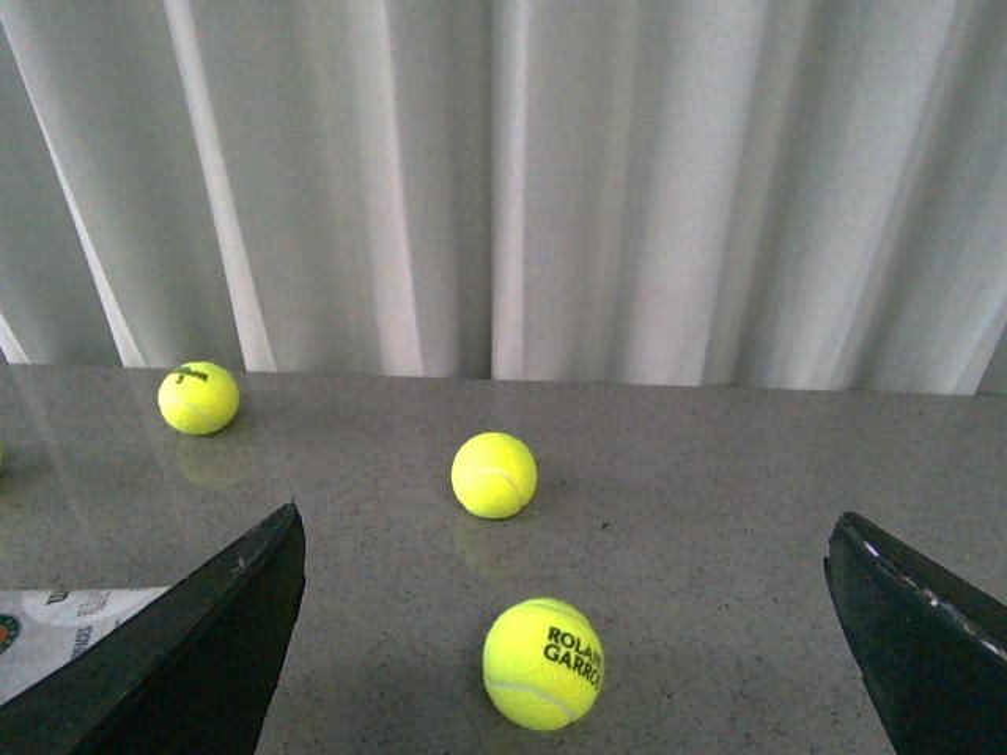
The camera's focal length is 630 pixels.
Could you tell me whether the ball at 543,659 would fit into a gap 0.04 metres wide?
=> No.
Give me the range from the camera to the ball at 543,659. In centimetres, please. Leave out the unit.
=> 32.9
